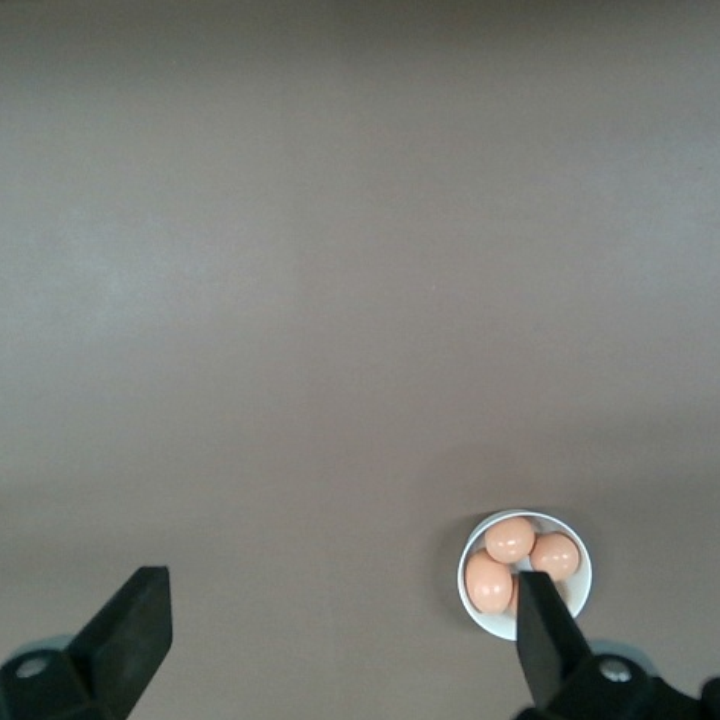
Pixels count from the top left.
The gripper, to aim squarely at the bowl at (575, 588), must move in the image down.
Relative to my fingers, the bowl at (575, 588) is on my right.
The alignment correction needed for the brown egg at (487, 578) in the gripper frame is 102 mm right and 167 mm down.
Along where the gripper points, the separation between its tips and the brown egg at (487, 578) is 339 mm.
